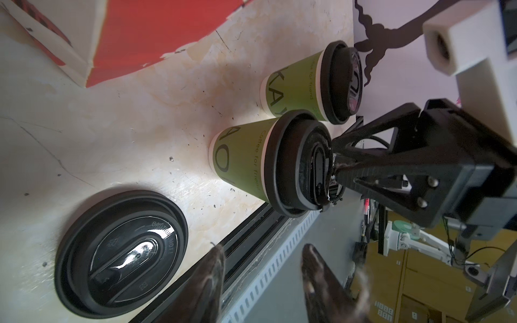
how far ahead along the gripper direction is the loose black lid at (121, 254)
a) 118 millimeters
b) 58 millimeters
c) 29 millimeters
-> c)
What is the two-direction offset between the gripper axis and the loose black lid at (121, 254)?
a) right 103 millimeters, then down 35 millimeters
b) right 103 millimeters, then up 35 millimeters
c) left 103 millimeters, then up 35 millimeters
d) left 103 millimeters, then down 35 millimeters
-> d)
